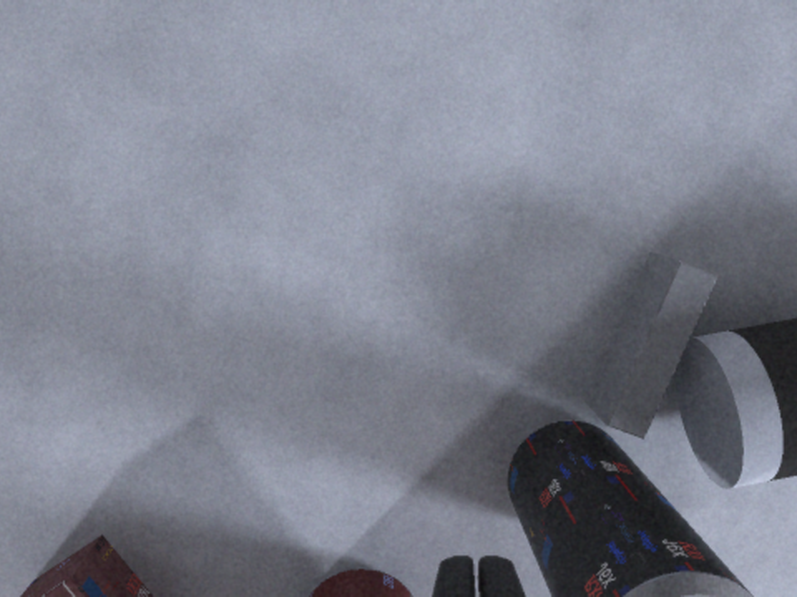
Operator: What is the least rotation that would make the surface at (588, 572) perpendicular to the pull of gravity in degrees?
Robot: 90 deg
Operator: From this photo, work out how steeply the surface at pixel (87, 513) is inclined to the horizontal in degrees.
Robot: 0 deg
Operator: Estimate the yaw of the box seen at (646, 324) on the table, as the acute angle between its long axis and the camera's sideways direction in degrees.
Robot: 69 deg
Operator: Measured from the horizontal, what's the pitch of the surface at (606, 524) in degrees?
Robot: 90 deg
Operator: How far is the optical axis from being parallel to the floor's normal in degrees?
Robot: 10 deg
